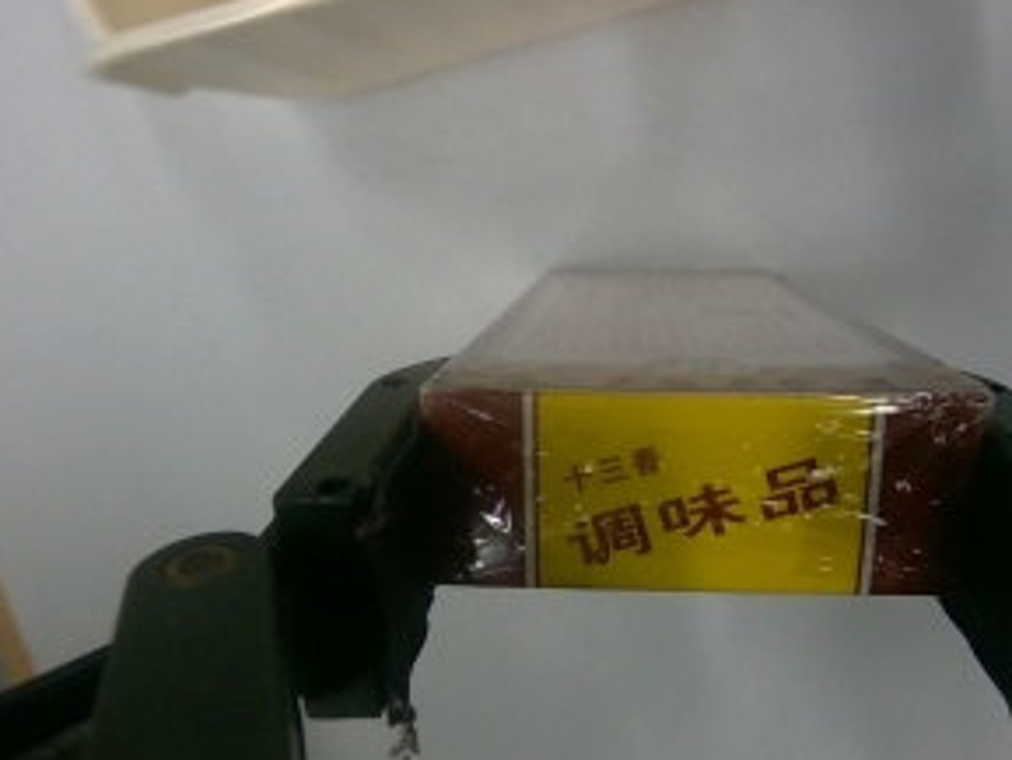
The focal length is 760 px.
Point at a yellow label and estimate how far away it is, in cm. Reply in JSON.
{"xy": [702, 488], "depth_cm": 6.9}
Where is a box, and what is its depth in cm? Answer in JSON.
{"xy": [691, 439], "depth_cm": 6.8}
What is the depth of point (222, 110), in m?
0.195
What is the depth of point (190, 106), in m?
0.195
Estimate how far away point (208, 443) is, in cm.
21.6
